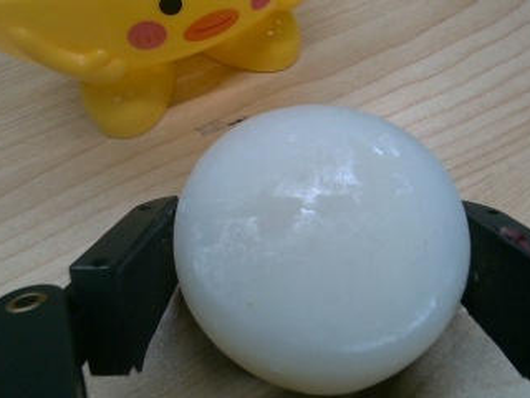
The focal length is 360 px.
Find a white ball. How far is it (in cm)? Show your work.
Location: (322, 234)
Edge pixels: (217, 142), (424, 349)
Size in the image = √((424 − 217)² + (349 − 142)²) = 293 px
Actual size ≈ 6.2 cm
Depth = focal length × actual size / size in the image = 360 × 6.2 / 293 = 7.6 cm
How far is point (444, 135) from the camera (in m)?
0.130
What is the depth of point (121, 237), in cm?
7.4
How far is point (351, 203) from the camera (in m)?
0.073
